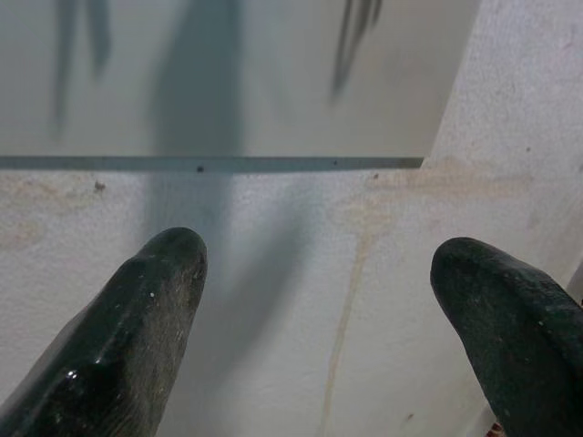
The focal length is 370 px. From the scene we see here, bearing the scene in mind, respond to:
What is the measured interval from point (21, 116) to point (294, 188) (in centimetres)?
15.2

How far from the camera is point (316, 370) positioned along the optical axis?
14.72 inches

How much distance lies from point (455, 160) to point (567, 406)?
0.251 meters

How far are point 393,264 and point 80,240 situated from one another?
240 mm

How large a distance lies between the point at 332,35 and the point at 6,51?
0.505 feet

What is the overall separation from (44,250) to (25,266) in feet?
0.049

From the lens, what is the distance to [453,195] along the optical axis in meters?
0.306

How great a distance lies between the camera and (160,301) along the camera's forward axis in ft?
0.231

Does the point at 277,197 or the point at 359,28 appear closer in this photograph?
the point at 359,28

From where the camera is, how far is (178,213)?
0.231 m

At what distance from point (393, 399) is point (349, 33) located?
42.8cm

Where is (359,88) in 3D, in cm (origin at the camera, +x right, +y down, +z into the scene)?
(3.8, -7.8, 22.4)

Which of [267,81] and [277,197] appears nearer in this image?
[267,81]

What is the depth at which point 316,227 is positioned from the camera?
0.901 feet

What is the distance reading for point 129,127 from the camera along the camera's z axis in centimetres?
19.4

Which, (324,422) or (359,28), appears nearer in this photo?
(359,28)

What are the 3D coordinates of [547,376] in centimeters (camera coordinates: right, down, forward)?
(4.3, 2.7, 6.3)

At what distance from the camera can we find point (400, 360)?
1.374 ft

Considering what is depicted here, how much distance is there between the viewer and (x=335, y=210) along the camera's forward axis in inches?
10.73

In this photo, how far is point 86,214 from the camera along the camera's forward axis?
0.695 ft

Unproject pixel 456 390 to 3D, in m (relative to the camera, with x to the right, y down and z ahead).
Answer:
(0.224, 0.240, 0.513)

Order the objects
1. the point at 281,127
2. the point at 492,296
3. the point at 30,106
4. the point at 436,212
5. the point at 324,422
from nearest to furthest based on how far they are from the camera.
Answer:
the point at 492,296 < the point at 30,106 < the point at 281,127 < the point at 436,212 < the point at 324,422

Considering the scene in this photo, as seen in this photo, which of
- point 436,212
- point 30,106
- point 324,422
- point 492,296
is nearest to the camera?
point 492,296
